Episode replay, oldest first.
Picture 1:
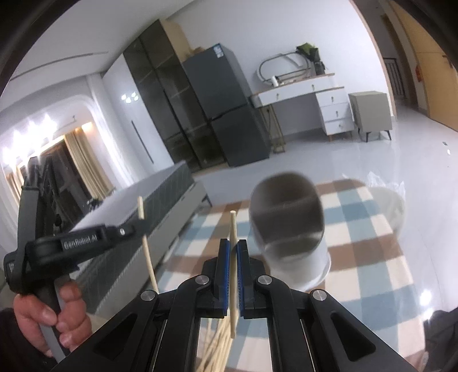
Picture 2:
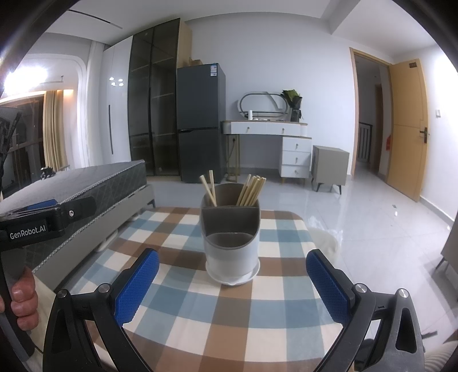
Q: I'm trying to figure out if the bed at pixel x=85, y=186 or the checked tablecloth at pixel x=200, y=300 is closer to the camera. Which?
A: the checked tablecloth
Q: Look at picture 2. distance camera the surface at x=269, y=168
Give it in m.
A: about 2.42 meters
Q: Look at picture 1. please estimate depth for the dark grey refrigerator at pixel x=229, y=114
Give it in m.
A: about 1.70 meters
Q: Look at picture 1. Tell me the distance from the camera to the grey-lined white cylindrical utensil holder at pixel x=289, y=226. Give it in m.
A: about 0.27 meters
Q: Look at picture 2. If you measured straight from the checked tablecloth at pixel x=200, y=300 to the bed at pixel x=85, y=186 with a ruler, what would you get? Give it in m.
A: about 0.89 meters
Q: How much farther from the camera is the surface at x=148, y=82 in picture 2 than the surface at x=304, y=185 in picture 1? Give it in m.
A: 1.46 meters
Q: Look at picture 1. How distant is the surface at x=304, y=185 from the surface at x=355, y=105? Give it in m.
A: about 1.69 meters
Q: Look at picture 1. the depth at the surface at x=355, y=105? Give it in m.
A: about 1.22 meters
